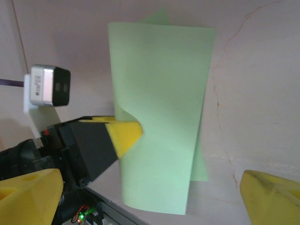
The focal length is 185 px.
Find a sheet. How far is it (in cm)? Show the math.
Pixel: (161, 108)
Endpoints: (152, 211), (162, 12)
Size in pixels = √((162 − 152)² + (211 − 12)²) = 199 px
Real size ≈ 23.2 cm
Depth = focal length × real size / size in pixels = 185 × 23.2 / 199 = 21.6 cm
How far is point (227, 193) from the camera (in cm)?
18.6
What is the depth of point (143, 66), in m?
0.197
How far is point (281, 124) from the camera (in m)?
0.141
